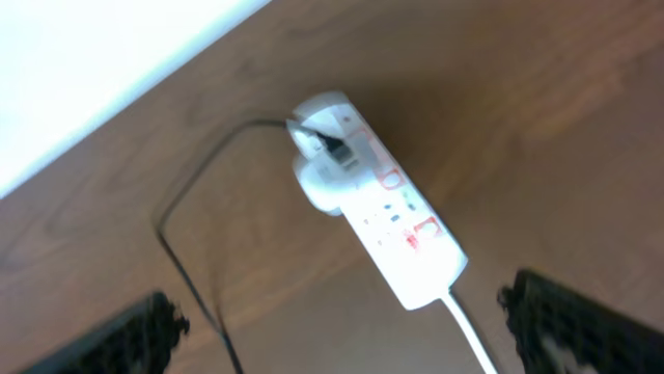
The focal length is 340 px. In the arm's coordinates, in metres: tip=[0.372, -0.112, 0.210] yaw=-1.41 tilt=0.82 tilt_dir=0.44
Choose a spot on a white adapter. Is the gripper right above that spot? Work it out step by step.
White adapter: pixel (356, 183)
Spot straight below the gripper: (399, 309)
Offset right in the picture ≈ -0.025 m
Offset up in the picture ≈ 0.097 m
Picture right, in the arm's axes = (cos(yaw), sin(yaw)) = (cos(-1.41), sin(-1.41)) = (0.160, -0.987)
Picture up, in the arm's axes = (-sin(yaw), cos(yaw)) = (0.987, 0.160)
Move = offset right × picture right + offset up × picture up = -0.025 × (0.160, -0.987) + 0.097 × (0.987, 0.160) = (0.092, 0.040) m
Goal = tip + move = (0.372, -0.112) + (0.092, 0.040) = (0.464, -0.072) m
Length of the move = √(0.092² + 0.040²) = 0.100 m
Lined up (within 0.02 m)? 0.100 ≥ 0.02, so no
